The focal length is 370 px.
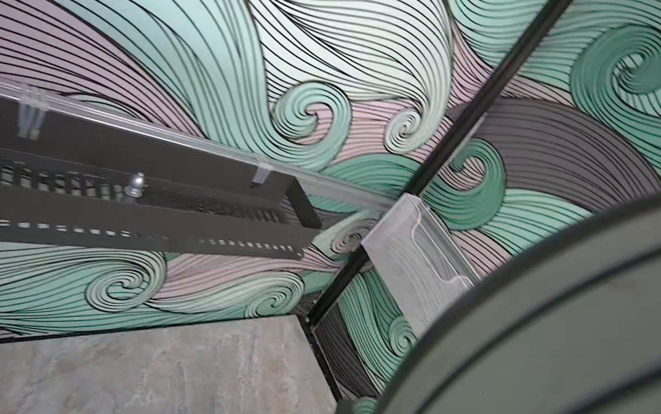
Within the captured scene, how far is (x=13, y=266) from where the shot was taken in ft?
1.860

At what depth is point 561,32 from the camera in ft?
2.207

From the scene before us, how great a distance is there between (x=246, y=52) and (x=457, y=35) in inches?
14.72

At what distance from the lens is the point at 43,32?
40.6 cm

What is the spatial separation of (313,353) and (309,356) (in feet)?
0.052

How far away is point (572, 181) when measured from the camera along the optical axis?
0.631 m

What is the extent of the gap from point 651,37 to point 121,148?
80.5 centimetres

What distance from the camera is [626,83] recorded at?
1.929ft

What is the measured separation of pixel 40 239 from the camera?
1.243 feet

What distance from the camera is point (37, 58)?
418mm

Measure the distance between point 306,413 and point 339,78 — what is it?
62.9cm

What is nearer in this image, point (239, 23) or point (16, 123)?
point (16, 123)

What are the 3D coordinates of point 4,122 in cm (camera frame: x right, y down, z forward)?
(-32.6, -8.0, 40.6)

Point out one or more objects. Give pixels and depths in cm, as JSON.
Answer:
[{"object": "black perforated shelf", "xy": [111, 184], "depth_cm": 47.5}]

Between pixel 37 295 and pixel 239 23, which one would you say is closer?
pixel 239 23

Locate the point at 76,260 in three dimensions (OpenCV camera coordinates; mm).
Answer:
(-386, 76, 610)

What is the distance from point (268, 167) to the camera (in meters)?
0.602

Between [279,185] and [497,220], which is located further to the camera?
[497,220]
